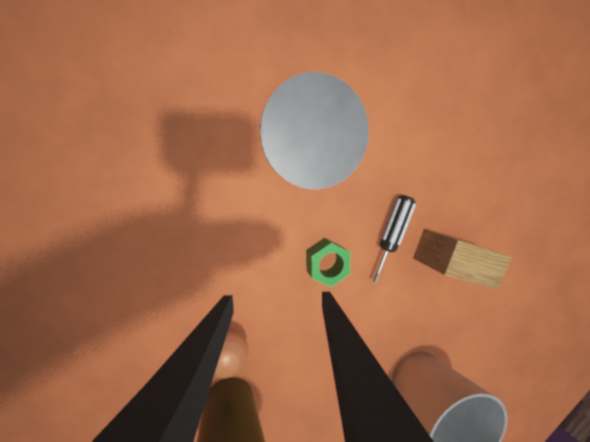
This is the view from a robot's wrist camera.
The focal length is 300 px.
### Measure the sideways offset of the screwdriver at pixel (395, 227) from the jaws. No need to be exact.
Right: 109 millimeters.

### I need to center on the block at pixel (461, 259). Shift left or right?
Right.

### Tell me whether the jaws would still fall short of the ball at pixel (232, 354) once pushed 200 millimeters along their axis.
No.

### Give the fingertip-relative position of the coaster at pixel (314, 130), gripper frame. No need to be exact.
Right: 28 millimeters, up: 90 millimeters and forward: 145 millimeters.

### Relative to my fingertips, how far to the side is the ball at pixel (232, 354)? No need to be exact.
Left: 44 millimeters.

### Left or right of the claw is the nut at pixel (336, 270)?
Right.

